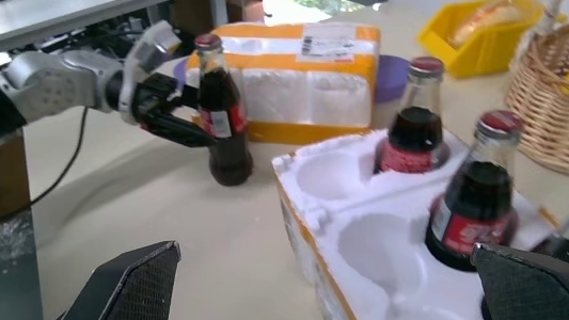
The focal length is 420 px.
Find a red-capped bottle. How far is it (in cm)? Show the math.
Pixel: (474, 213)
Endpoints: (449, 265), (523, 125)
Size in pixels = sqrt((523 - 449)^2 + (265 - 125)^2) = 158 px
Real size ≈ 11.7 cm
Distance from the camera = focal length * real size / size in pixels = 420 * 11.7 / 158 = 31.1 cm
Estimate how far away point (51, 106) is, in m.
0.46
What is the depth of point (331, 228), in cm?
33.9
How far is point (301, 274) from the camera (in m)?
0.43
